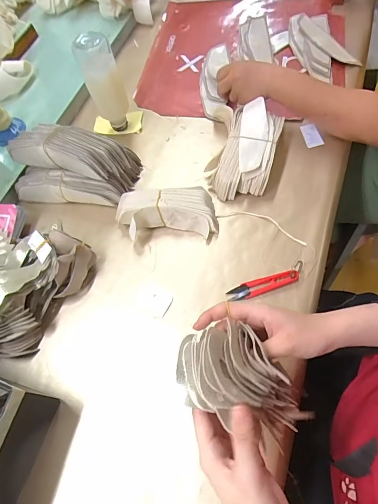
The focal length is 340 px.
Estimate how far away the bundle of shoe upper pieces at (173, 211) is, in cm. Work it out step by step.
Edge pixels: (115, 216), (215, 213)
True size: about 16.0 cm
Size in pixels = sqrt((215 - 115)^2 + (216 - 213)^2) = 100 px
Depth = focal length * true size / size in pixels = 340 * 16.0 / 100 = 54.4 cm
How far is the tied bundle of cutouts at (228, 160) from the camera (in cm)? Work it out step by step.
Edge pixels: (243, 106), (224, 201)
True size: about 16.4 cm
Size in pixels = sqrt((243 - 224)^2 + (201 - 106)^2) = 97 px
Depth = focal length * true size / size in pixels = 340 * 16.4 / 97 = 57.5 cm
